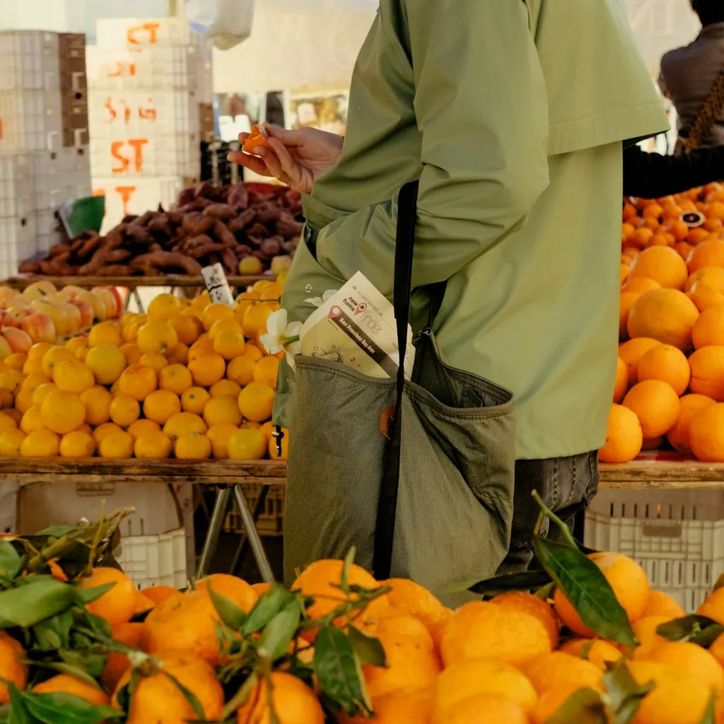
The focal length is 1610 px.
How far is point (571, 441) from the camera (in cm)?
300.5
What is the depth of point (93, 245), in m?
5.701
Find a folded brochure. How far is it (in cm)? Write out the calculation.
Pixel: (358, 331)
Opposite edges: (317, 309), (414, 361)
Span in the image = sqrt((414 - 317)^2 + (361 - 309)^2) = 110 px
Actual span: about 19.9 cm
Depth = focal length * actual span / span in the image = 1610 * 19.9 / 110 = 291.3 cm
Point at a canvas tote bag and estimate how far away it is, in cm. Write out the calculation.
Pixel: (399, 459)
Opposite edges: (399, 193), (409, 575)
Span in the image = sqrt((409 - 399)^2 + (575 - 193)^2) = 382 px
Actual span: about 68.8 cm
Depth = focal length * actual span / span in the image = 1610 * 68.8 / 382 = 290.0 cm
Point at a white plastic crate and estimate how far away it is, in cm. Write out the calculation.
Pixel: (90, 500)
Opposite edges: (17, 505), (190, 506)
Span in the image = sqrt((190 - 17)^2 + (506 - 505)^2) = 173 px
Actual span: about 41.1 cm
Depth = focal length * actual span / span in the image = 1610 * 41.1 / 173 = 382.5 cm
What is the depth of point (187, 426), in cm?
372.0
